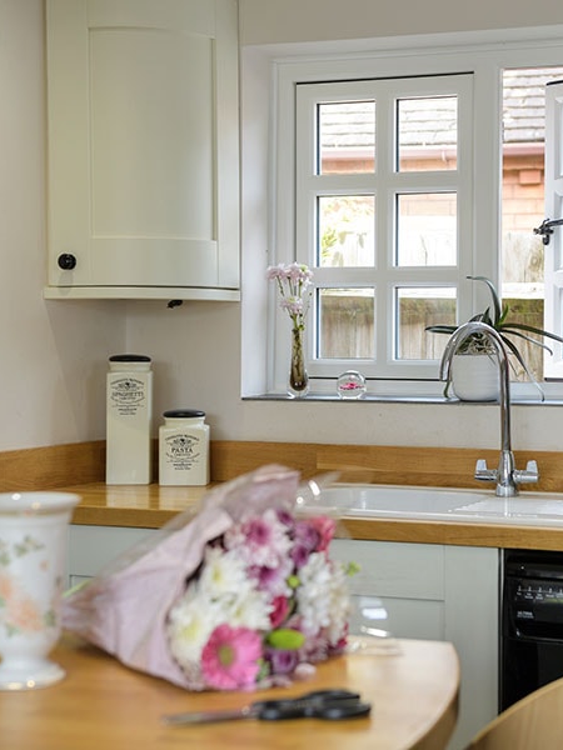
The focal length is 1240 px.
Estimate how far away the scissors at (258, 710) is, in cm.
136.5
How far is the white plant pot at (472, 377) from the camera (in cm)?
335.0
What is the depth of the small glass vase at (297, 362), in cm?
354.1
